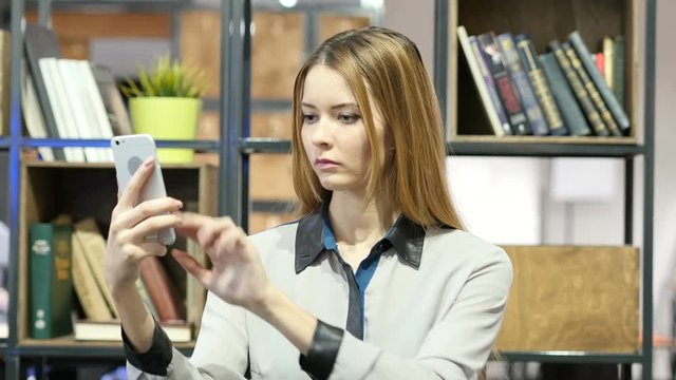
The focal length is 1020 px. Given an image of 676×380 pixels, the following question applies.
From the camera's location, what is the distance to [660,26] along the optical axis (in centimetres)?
550

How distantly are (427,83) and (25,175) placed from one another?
127 centimetres

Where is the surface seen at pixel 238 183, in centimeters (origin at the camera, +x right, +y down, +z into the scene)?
(-25, -2, 250)

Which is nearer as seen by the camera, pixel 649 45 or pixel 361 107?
pixel 361 107

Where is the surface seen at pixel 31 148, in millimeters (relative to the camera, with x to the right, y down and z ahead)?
(-785, -107, 2598)

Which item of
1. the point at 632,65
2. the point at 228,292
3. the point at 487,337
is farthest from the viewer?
the point at 632,65

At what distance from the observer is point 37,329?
253 cm

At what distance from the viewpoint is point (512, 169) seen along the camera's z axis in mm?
5457

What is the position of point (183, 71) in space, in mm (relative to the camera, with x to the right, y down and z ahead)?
(-402, -309, 2643)

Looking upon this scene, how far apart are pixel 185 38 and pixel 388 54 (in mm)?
4173

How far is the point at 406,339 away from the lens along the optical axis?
158cm

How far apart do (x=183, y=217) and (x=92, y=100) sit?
1.44m

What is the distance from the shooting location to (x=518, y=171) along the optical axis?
17.9ft

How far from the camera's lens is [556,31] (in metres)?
2.72

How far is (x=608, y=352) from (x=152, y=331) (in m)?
1.41

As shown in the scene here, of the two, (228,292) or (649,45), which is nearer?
(228,292)

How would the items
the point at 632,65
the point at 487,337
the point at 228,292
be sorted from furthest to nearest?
1. the point at 632,65
2. the point at 487,337
3. the point at 228,292

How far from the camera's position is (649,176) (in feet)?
8.14

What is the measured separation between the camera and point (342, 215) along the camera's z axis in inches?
66.2

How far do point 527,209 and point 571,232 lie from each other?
12.9 inches

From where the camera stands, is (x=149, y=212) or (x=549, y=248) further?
(x=549, y=248)

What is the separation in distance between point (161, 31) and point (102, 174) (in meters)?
2.97

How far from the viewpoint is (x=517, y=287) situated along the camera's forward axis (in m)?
2.47
